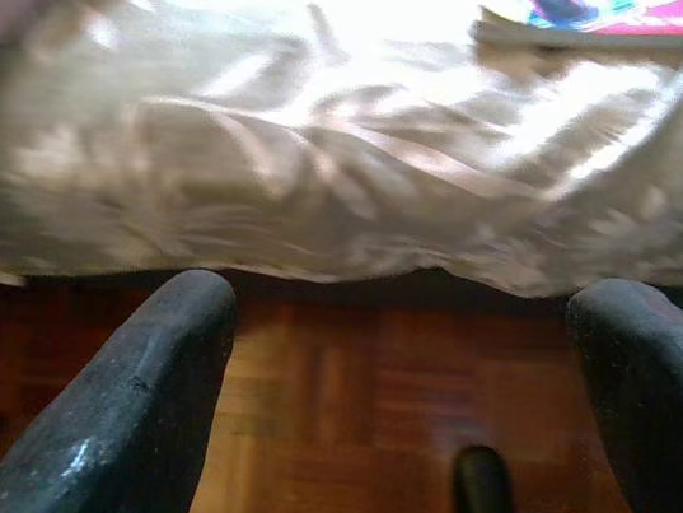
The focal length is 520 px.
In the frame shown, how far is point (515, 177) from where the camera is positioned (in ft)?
0.920

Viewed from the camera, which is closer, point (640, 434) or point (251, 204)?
point (640, 434)

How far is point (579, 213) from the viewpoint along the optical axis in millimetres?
298

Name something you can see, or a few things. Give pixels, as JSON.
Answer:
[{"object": "wood floor", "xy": [340, 390]}]

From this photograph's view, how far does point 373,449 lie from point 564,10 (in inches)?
21.76

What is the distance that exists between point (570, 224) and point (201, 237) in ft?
0.798

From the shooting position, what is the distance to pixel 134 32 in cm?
27.8

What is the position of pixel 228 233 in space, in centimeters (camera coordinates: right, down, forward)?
(-7.7, -1.5, 35.5)

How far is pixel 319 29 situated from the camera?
0.913 feet

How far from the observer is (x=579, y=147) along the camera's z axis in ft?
0.889

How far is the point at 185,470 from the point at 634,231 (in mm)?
314

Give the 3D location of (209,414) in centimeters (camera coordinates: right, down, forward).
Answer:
(-2.2, 2.7, 8.7)

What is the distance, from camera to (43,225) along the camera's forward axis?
362mm

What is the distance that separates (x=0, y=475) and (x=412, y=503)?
66.6cm

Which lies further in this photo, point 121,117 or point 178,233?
point 178,233

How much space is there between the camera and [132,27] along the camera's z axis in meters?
0.278

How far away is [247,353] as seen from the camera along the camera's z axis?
2.329 ft

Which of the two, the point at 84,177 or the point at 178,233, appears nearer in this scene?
the point at 84,177
